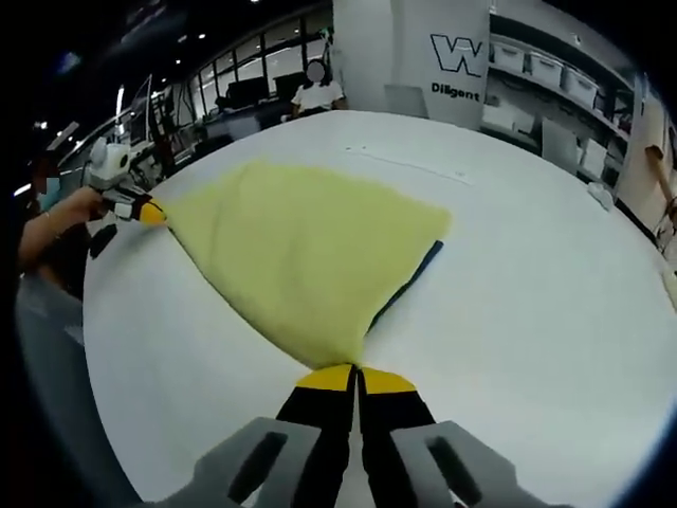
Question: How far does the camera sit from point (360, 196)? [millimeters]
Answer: around 261 millimeters

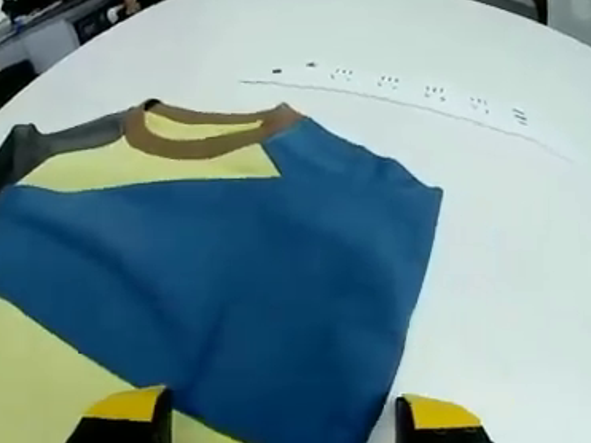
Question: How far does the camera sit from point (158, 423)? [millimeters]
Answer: around 76 millimeters

